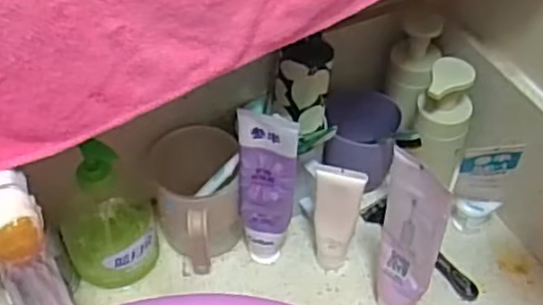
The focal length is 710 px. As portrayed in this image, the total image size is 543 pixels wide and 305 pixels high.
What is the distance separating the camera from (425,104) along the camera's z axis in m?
0.680

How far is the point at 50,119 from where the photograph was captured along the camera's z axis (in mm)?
441

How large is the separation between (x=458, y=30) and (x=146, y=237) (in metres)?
0.372

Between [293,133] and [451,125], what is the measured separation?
18.0 cm

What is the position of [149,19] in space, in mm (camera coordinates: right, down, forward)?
(-73, -79, 429)

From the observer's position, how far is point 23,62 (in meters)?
0.400

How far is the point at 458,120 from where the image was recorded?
67.9 cm

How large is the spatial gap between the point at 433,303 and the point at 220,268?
20.7 centimetres

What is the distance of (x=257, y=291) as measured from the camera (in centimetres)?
67.4

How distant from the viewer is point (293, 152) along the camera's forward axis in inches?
23.15

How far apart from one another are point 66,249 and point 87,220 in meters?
0.037

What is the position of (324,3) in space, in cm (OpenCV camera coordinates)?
(3.5, -10.0, 48.2)

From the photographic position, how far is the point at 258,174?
62.0 cm

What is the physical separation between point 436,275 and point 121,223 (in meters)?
0.306

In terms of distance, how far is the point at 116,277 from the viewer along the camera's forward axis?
66.1cm

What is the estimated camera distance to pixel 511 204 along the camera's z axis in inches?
28.46

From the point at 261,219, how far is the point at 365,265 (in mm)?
119

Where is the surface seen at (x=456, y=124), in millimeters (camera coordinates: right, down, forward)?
(175, -26, 677)
